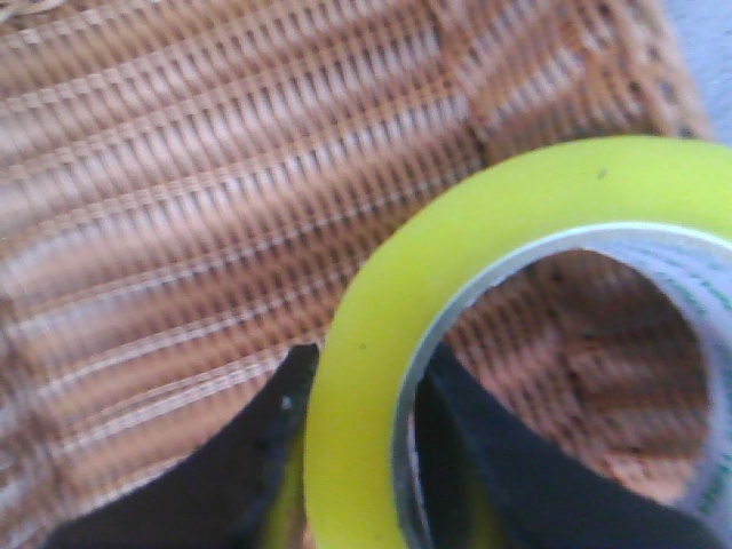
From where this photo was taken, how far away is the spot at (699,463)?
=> Roughly 0.152 m.
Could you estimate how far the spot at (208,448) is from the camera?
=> 0.075 m from the camera.
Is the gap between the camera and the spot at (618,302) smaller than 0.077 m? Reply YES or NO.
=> NO
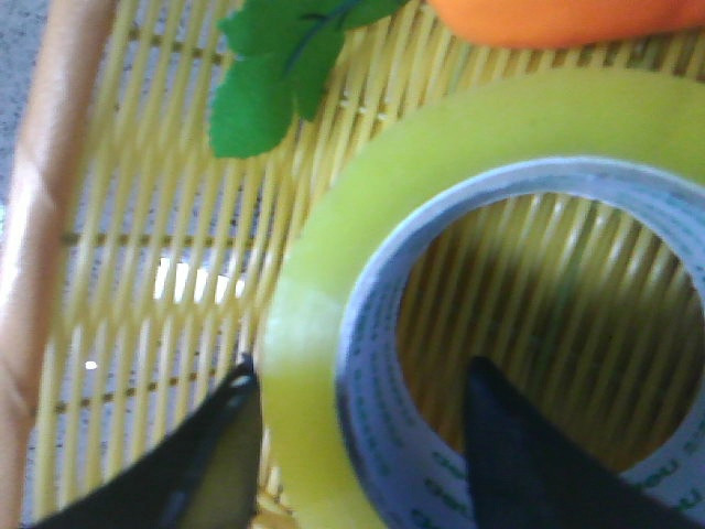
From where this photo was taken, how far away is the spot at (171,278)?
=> Roughly 0.143 m.
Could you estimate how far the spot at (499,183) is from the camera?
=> 0.095 m from the camera.
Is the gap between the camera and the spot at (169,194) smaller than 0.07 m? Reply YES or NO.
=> NO
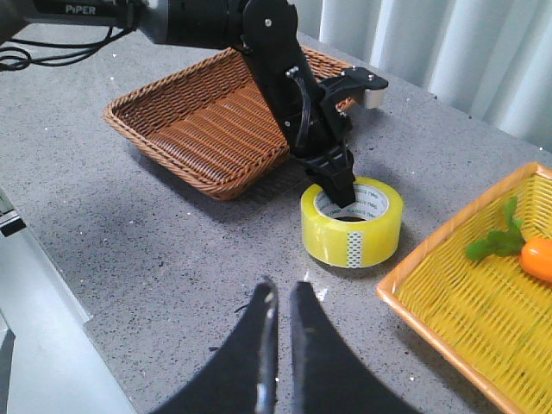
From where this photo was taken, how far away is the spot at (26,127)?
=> Roughly 0.653 m.
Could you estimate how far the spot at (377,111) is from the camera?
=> 0.693 m from the camera.
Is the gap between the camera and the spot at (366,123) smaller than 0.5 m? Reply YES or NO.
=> NO
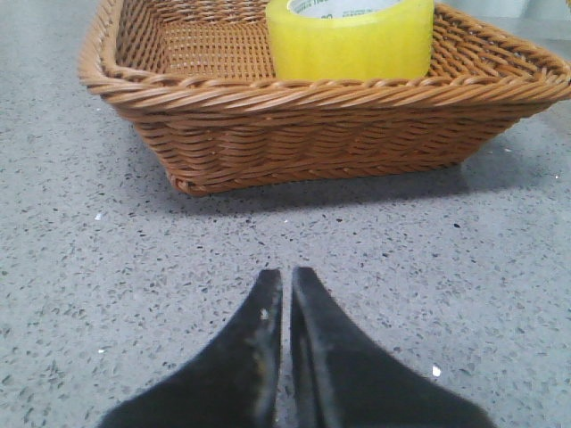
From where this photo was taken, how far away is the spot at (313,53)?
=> Roughly 0.263 m.
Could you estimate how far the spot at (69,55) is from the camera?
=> 0.360 m from the camera.
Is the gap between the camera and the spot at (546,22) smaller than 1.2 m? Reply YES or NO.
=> YES
